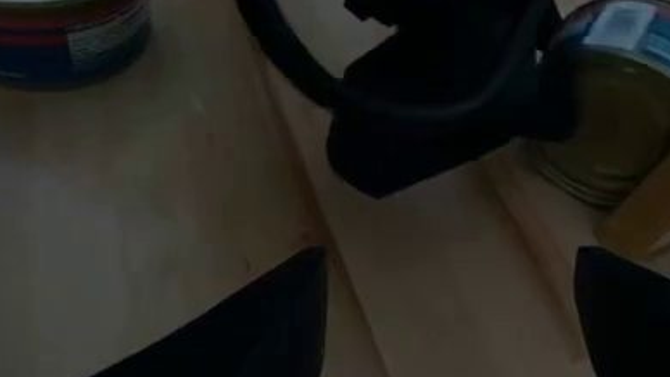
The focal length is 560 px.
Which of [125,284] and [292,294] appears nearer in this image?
[292,294]

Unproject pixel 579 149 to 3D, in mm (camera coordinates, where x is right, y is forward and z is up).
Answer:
(105, 230, 17)

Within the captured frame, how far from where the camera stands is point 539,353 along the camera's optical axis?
0.199 m

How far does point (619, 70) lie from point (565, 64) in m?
0.020

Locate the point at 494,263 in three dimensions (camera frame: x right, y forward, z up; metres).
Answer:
(0.064, 0.220, -0.030)

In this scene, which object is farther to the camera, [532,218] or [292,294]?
[532,218]

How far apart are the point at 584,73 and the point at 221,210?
147 mm

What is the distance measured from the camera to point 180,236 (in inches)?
8.10

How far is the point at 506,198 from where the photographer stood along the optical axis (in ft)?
0.794

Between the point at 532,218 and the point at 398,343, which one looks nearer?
the point at 398,343

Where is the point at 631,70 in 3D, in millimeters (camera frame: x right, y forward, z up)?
(110, 195, 44)

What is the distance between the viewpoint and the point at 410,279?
0.209 metres

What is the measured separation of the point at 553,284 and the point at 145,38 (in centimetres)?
20.3

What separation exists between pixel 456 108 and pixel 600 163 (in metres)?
0.120

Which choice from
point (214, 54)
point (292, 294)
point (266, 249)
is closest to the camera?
point (292, 294)

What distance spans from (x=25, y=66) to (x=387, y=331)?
6.55 inches

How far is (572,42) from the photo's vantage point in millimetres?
207

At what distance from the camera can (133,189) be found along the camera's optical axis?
0.703 feet

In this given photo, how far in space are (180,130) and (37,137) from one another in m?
0.050

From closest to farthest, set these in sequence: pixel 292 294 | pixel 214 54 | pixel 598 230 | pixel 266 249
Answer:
pixel 292 294, pixel 266 249, pixel 598 230, pixel 214 54

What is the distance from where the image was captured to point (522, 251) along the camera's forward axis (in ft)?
0.740

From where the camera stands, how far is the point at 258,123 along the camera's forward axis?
0.243 metres

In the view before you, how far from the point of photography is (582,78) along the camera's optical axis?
0.681ft
